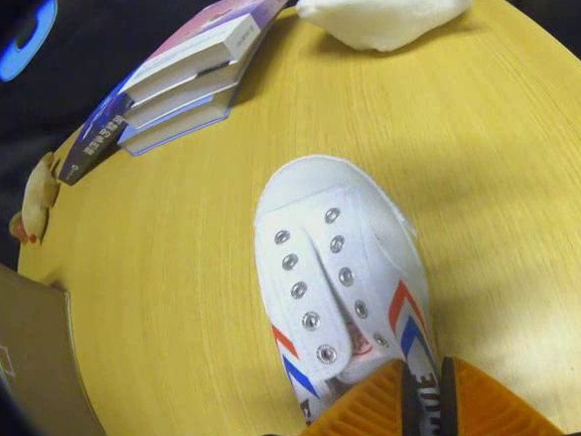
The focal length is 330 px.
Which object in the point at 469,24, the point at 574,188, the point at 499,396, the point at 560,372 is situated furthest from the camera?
the point at 469,24

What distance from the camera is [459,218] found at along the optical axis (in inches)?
6.92

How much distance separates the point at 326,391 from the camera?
0.416ft

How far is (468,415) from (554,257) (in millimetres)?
120

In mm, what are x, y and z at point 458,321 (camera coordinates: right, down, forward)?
(85, 64, 148)

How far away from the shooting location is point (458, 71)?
0.242 meters

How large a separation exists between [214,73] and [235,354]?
0.279m

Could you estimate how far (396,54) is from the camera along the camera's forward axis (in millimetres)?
292

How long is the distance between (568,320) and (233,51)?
35.4 cm

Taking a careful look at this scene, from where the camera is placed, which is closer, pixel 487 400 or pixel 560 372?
pixel 487 400

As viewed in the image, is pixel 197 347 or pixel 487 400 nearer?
pixel 487 400

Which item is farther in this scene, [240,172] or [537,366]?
[240,172]

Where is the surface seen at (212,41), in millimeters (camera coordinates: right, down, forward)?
(-98, -186, 267)

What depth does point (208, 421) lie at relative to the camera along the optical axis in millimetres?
196

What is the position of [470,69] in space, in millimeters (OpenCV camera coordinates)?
(148, -163, 238)

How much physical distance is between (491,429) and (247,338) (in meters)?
0.168

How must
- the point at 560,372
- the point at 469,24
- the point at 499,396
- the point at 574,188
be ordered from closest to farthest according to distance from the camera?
the point at 499,396 → the point at 560,372 → the point at 574,188 → the point at 469,24

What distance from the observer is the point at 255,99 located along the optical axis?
350 millimetres

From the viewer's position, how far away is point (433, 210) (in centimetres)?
18.6

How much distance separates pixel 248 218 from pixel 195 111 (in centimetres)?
17.8

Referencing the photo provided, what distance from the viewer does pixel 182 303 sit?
25.4cm

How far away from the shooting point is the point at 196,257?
26.8 centimetres

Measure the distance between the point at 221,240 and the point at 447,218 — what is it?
0.172 metres
